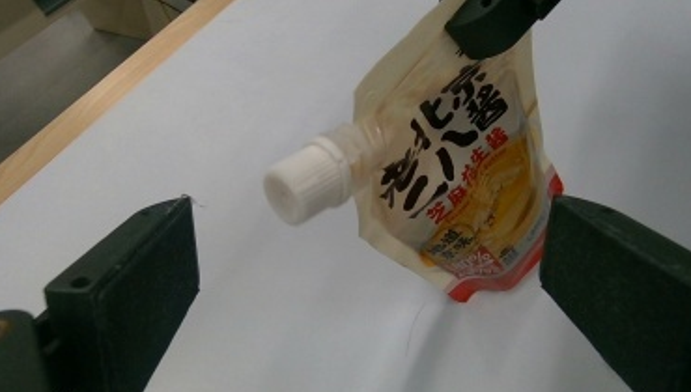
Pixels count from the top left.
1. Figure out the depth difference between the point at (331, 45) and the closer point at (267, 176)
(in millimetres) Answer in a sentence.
Measured from the camera, the point at (331, 45) sits behind the point at (267, 176) by 279 mm.
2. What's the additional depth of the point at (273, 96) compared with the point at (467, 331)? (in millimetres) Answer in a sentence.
The depth gap between the point at (467, 331) and the farther point at (273, 96) is 133 mm.
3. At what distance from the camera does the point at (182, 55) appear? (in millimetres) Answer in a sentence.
The point at (182, 55) appears at a camera distance of 410 mm.
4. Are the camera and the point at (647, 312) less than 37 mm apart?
no
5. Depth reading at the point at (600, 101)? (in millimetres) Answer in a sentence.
Along the camera's viewing axis, the point at (600, 101) is 296 mm out.
